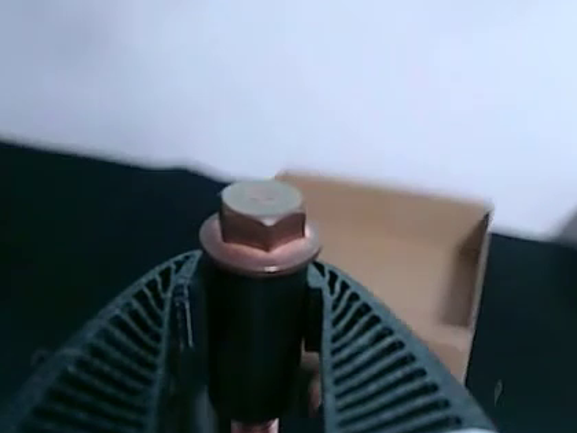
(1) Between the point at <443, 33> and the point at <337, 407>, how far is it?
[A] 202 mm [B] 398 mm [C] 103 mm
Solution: B
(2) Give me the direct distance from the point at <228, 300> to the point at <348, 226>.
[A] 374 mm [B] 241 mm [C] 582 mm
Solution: A
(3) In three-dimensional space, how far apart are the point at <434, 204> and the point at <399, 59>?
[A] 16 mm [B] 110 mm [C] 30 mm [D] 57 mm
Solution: B
